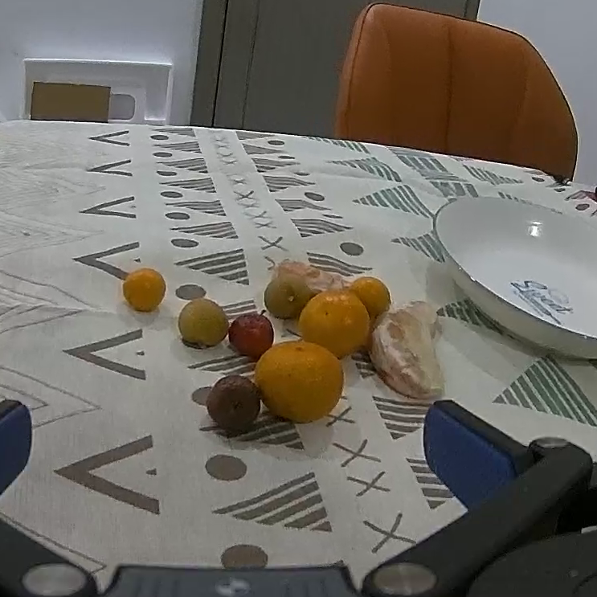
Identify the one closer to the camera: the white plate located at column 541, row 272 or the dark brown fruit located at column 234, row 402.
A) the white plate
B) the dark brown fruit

B

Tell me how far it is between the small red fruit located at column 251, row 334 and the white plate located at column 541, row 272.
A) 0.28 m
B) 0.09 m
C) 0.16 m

A

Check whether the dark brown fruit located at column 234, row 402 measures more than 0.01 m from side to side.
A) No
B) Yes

B

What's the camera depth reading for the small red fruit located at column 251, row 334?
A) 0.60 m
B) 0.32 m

B

